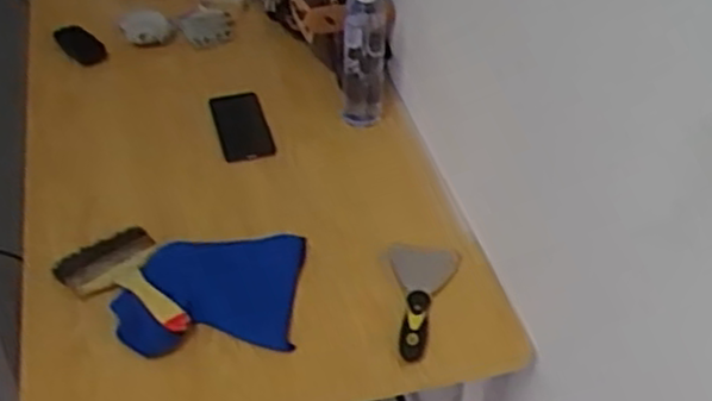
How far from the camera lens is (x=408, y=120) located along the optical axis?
55.87 inches

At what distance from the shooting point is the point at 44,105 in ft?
4.84

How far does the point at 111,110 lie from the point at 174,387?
57.9 cm

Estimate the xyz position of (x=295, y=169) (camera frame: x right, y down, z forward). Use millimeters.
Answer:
(-88, -46, 1342)

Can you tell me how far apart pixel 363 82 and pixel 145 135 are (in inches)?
13.84

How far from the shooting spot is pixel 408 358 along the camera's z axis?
1.06 metres

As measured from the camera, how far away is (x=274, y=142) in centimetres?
137.5

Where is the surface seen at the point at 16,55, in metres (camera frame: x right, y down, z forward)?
(-0.572, -0.245, 1.547)

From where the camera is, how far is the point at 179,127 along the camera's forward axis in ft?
4.70

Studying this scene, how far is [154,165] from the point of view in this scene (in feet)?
4.59

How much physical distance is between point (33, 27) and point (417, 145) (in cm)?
68.2

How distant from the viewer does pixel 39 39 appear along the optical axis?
1540mm

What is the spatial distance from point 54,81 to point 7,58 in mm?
122

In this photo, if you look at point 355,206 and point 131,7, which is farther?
point 131,7

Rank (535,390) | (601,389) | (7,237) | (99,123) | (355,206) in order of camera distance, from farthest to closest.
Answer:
(7,237) → (99,123) → (355,206) → (535,390) → (601,389)

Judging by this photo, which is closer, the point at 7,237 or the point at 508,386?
the point at 508,386

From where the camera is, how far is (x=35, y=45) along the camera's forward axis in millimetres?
1535

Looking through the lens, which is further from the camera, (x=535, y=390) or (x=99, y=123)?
(x=99, y=123)

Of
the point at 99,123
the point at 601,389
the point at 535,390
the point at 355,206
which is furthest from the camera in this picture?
the point at 99,123

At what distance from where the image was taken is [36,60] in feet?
4.98

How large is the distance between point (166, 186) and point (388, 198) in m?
0.34

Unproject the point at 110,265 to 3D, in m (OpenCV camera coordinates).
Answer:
(-0.307, 0.082, 1.148)

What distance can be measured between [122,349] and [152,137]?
17.31 inches
